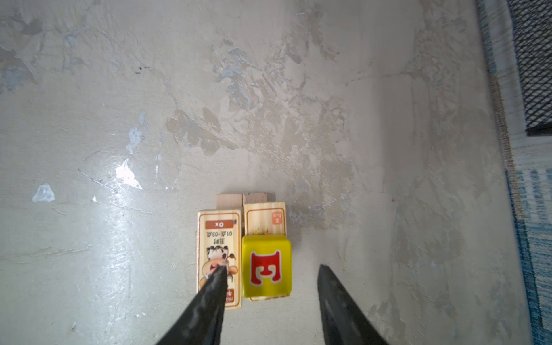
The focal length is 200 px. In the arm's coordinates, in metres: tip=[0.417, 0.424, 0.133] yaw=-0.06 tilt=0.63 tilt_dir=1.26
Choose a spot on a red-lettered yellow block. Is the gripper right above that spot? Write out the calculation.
Red-lettered yellow block: at (265, 249)
Where the gripper would land: (265, 267)
Error right in the picture ≈ 0.000 m
Error up in the picture ≈ 0.009 m
Picture right, in the arm's axes = (cos(yaw), sin(yaw)) = (cos(-0.06), sin(-0.06)) = (0.998, -0.060)
Picture up, in the arm's axes = (-sin(yaw), cos(yaw)) = (0.060, 0.998)
Move = error right × picture right + error up × picture up = 0.000 × (0.998, -0.060) + 0.009 × (0.060, 0.998) = (0.001, 0.009) m
Goal = tip + move = (0.417, 0.424) + (0.001, 0.009) = (0.418, 0.433) m
Distance to move = √(0.001² + 0.009²) = 0.009 m
Lined up (within 0.02 m)? 0.009 < 0.02, so yes
